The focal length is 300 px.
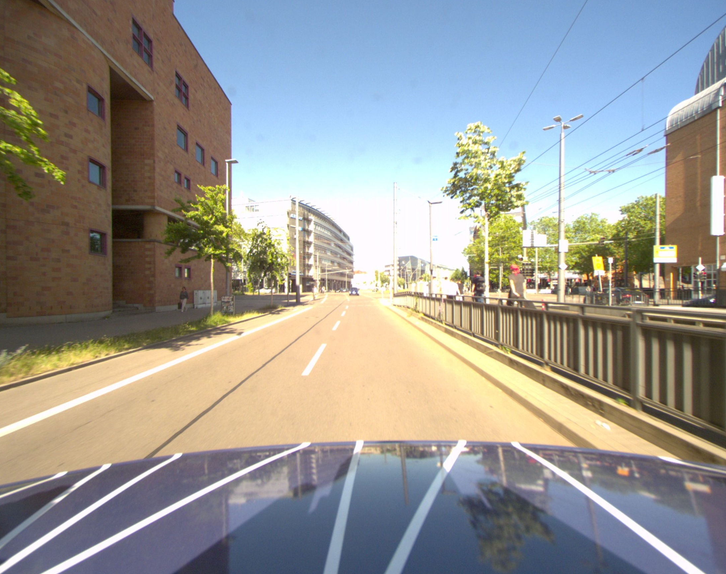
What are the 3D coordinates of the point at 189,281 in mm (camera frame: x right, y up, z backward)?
(-12810, 390, -22273)

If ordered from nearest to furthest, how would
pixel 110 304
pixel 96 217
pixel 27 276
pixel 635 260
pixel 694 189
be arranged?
pixel 27 276
pixel 96 217
pixel 110 304
pixel 694 189
pixel 635 260

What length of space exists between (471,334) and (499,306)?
57.9ft

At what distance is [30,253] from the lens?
39.3 ft

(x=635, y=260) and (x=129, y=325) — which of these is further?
(x=635, y=260)

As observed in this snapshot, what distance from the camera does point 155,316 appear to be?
1726 centimetres

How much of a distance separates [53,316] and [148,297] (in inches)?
235

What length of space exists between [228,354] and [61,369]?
3.27 m

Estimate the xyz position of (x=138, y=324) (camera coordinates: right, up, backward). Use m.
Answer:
(-10.22, -1.73, -13.70)

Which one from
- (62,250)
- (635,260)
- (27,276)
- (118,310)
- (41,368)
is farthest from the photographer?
(635,260)

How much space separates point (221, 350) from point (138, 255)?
46.9ft

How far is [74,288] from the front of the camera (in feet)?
43.2

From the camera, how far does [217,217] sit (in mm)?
13895

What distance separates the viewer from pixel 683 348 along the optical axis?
25.2 feet

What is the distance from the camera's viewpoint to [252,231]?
2624 inches

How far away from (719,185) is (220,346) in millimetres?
46023

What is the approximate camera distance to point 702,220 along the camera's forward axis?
32.1 meters

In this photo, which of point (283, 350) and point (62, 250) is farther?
point (62, 250)

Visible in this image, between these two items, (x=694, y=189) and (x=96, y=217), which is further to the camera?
(x=694, y=189)

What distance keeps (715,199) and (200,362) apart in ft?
151

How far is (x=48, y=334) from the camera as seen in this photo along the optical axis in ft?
34.4

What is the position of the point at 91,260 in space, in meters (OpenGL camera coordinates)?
(-12.57, 1.23, -13.92)

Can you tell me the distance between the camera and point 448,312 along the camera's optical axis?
9.01 m
